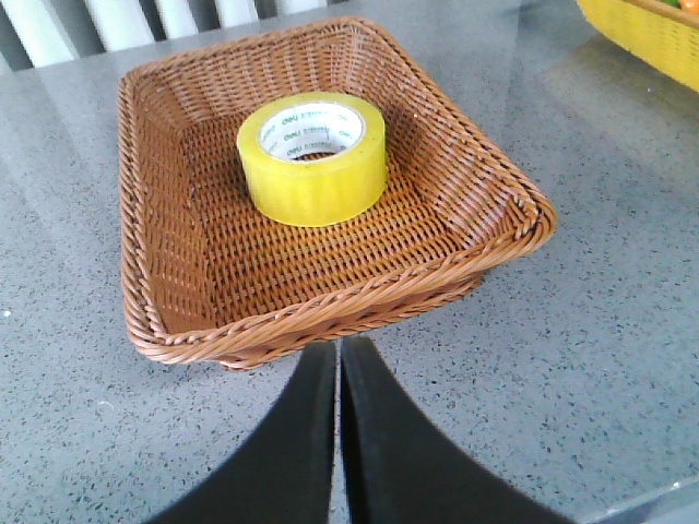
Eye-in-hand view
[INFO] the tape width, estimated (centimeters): 10.2
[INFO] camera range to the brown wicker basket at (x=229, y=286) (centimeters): 35.8
